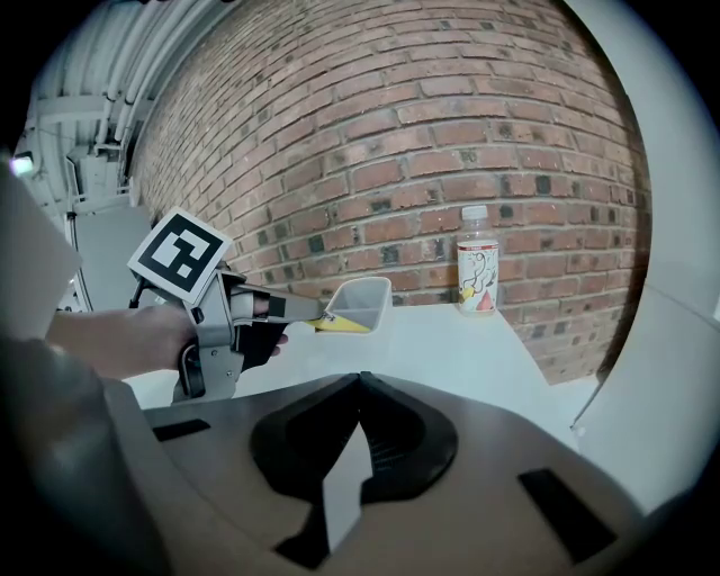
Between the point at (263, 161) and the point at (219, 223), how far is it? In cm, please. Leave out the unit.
28.2
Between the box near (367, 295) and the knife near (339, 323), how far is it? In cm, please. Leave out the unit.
8.9
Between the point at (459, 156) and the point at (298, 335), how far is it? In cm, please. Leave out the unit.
48.2
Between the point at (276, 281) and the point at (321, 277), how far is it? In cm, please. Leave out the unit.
16.1
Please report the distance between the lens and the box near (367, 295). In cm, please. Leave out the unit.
29.6
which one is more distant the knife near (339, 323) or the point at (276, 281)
point at (276, 281)
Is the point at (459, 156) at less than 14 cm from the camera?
No.
